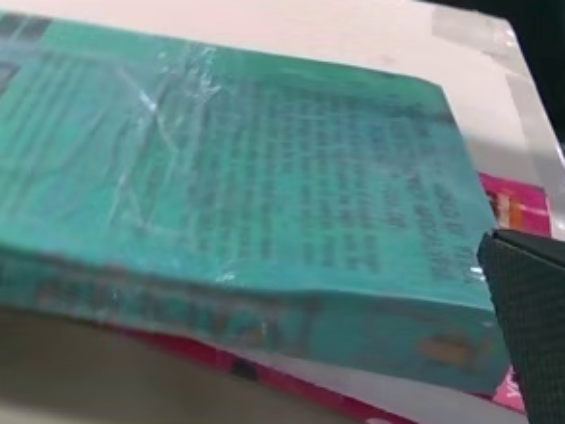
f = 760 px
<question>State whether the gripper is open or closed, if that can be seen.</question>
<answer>Can't tell; only part of it is visible.</answer>
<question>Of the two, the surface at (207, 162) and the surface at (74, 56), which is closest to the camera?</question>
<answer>the surface at (207, 162)</answer>
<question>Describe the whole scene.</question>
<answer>A teal book with a shiny, creased covering lies with its text-covered face up, and its spine faces the camera. Beneath it is something bright pink and white, resting on a pale surface. A dark, textured piece that looks like part of the gripper comes in at the right edge, and the picture is somewhat blurry.</answer>
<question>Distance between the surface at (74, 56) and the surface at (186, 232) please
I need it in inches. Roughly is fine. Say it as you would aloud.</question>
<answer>five inches</answer>
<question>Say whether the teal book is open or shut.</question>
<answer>The teal book is shut.</answer>
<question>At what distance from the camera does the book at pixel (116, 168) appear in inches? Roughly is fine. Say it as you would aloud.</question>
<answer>nine inches</answer>
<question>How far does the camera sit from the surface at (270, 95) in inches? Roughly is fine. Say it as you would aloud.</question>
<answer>twelve inches</answer>
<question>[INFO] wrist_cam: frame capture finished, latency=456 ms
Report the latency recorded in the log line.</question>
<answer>The recorded latency is 456 ms.</answer>
